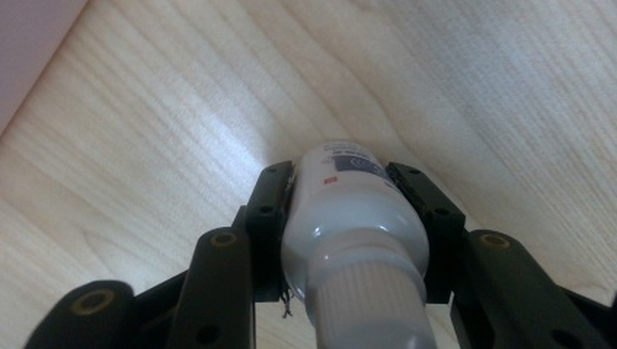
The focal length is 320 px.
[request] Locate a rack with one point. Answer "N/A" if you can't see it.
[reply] N/A
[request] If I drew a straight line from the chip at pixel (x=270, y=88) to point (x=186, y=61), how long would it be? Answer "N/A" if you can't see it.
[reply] N/A
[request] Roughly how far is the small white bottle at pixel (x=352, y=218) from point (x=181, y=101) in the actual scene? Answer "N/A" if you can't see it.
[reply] 73 mm.
